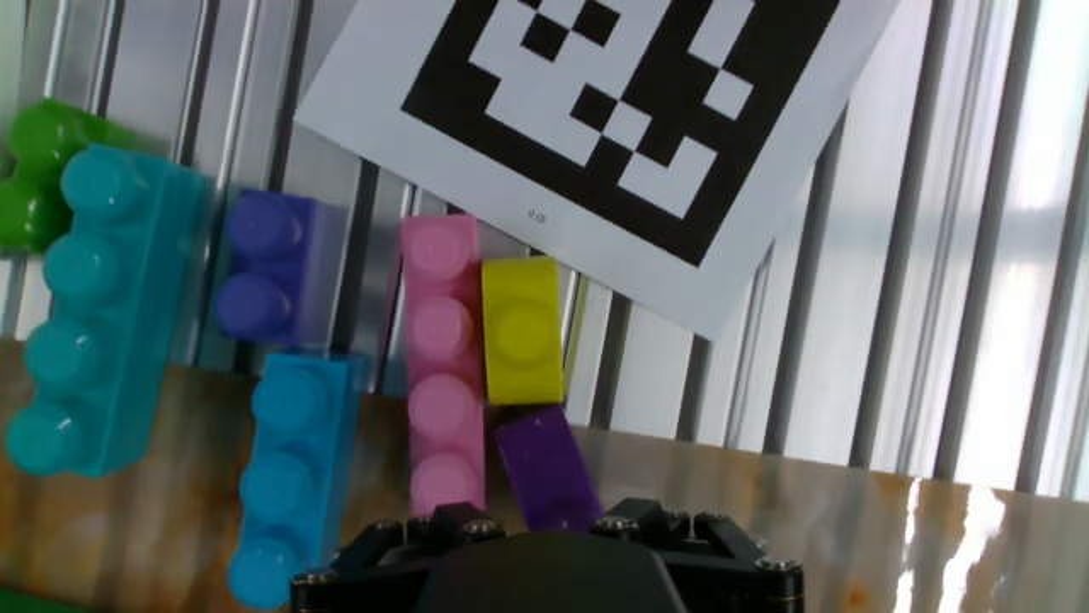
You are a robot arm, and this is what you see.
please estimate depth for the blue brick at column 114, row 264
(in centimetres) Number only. 28.5
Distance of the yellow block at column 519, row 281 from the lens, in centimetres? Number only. 31.2
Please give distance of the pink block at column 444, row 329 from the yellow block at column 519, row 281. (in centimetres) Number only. 3.6
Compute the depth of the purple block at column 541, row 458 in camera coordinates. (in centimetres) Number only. 31.6
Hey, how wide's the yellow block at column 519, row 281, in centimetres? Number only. 2.9
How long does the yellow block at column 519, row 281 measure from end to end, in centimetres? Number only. 5.9
